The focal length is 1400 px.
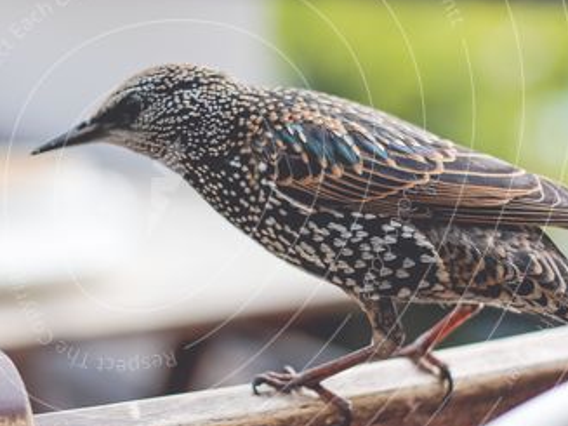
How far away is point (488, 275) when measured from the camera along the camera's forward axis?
545mm

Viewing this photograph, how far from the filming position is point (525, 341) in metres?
0.57

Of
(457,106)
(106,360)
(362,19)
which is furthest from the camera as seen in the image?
(106,360)

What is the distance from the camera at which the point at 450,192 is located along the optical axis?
1.76ft

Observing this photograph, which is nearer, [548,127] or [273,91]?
[273,91]

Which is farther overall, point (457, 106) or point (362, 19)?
point (362, 19)

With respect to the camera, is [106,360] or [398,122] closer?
[398,122]

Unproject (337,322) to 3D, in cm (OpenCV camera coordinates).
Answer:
(5, 10, 126)

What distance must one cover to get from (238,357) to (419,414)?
3.57ft

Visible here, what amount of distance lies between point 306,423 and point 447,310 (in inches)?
7.2

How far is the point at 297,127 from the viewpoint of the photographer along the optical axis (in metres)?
0.53

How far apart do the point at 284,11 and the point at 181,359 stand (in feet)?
1.57

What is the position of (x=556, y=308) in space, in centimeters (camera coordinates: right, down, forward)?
(10, 4, 54)

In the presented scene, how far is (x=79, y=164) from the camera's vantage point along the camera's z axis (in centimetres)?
127

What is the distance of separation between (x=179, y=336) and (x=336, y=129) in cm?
69

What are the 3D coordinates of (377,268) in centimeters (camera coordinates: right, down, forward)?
(4, 2, 54)

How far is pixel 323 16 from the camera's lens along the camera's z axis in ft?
3.00

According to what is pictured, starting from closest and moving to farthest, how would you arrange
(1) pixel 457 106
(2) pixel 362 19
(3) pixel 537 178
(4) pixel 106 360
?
(3) pixel 537 178, (1) pixel 457 106, (2) pixel 362 19, (4) pixel 106 360

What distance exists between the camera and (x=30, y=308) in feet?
3.64

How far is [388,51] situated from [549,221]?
0.37 meters

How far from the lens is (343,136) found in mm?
535

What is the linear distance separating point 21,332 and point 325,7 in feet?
1.17

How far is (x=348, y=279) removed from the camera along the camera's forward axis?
54 cm
